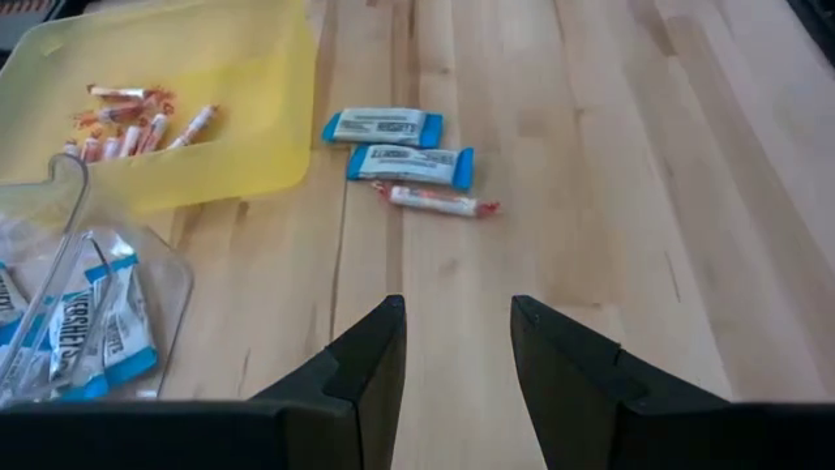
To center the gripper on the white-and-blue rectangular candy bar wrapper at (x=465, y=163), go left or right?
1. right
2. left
1. right
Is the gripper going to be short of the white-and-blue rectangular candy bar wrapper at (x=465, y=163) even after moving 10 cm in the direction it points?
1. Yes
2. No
1. Yes
